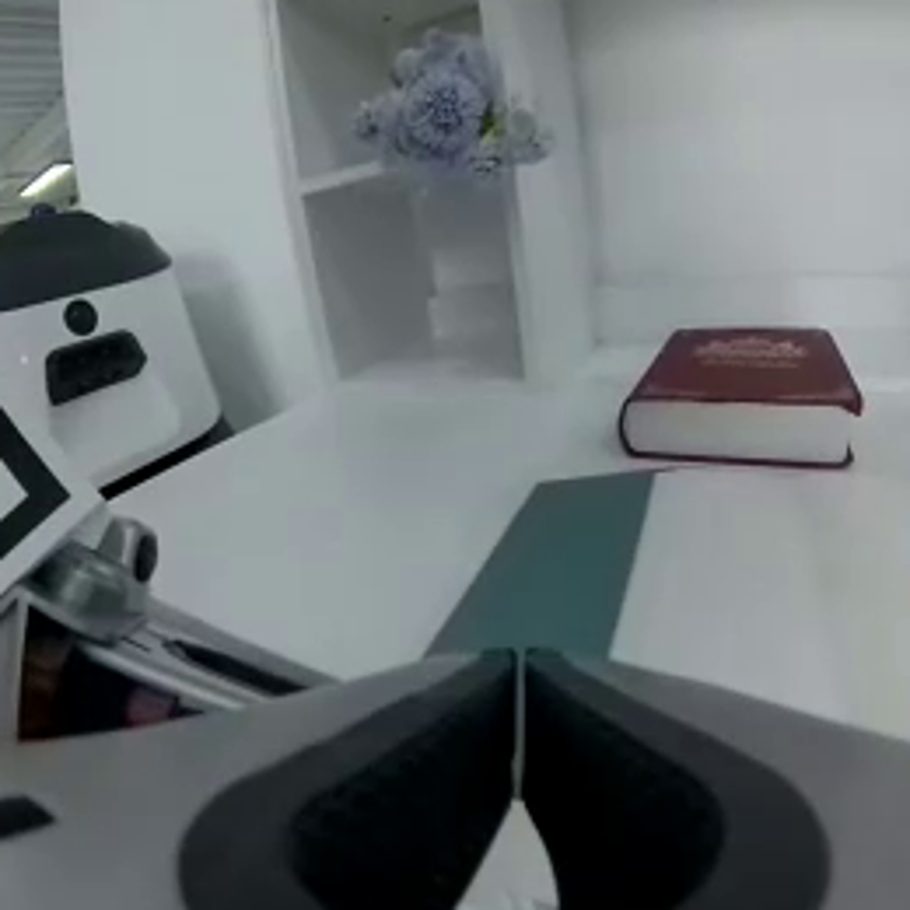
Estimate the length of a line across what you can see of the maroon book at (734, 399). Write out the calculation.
Actual size ≈ 14.8 cm
Edge pixels: (631, 399), (859, 399)
Size in the image = 859 - 631 = 228 px
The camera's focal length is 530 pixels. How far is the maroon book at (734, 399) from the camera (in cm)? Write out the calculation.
Distance = focal length × actual size / size in the image = 530 × 14.8 / 228 = 34.4 cm
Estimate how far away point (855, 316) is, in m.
0.575
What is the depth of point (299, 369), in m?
0.970
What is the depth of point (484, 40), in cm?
41.7
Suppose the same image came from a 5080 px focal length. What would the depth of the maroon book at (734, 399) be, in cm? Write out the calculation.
Distance = focal length × actual size / size in the image = 5080 × 14.8 / 228 = 329.8 cm
